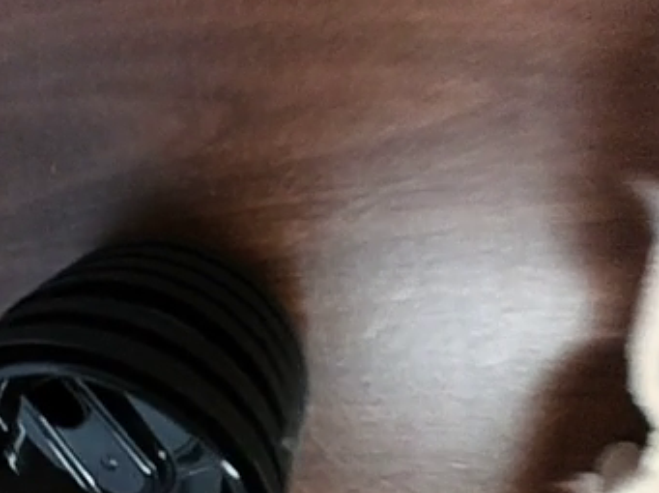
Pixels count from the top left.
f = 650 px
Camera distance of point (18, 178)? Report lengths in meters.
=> Roughly 0.19 m from the viewpoint.
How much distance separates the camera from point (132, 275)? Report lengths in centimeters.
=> Point (132, 275) sits about 15 cm away.
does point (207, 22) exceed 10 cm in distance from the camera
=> yep
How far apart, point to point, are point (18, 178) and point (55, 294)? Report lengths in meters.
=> About 0.07 m, straight-line.
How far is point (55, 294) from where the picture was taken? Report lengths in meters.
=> Estimated at 0.14 m.
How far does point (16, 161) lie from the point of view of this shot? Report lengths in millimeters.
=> It's roughly 189 mm from the lens.
